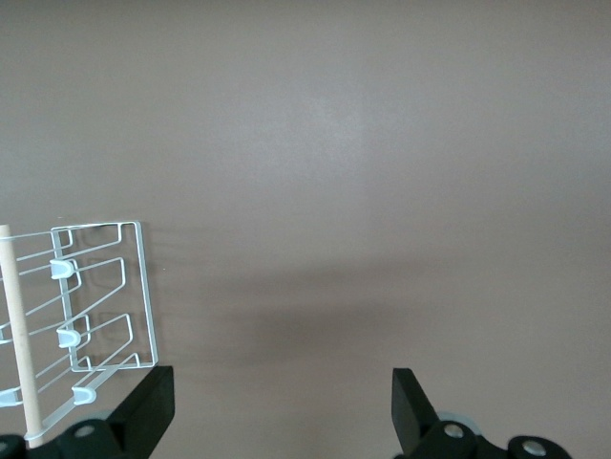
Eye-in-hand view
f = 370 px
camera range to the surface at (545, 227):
54 cm
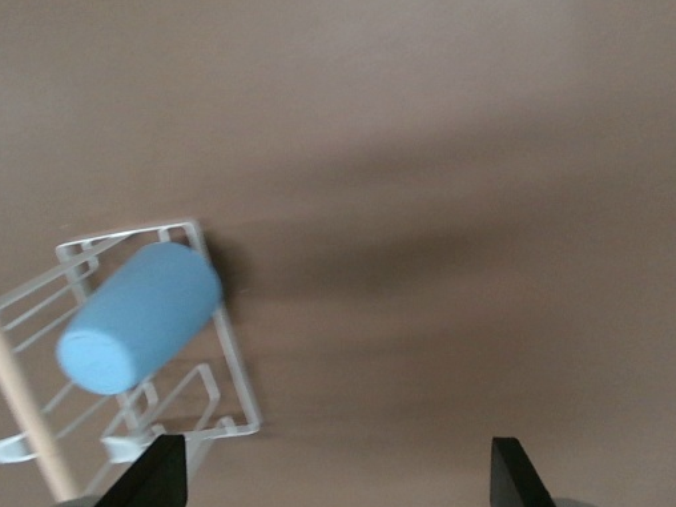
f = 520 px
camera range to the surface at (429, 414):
50 cm
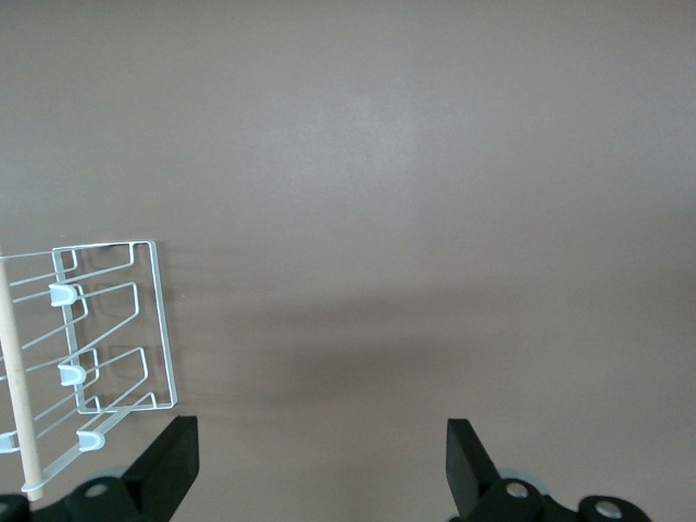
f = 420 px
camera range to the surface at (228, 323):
56 cm
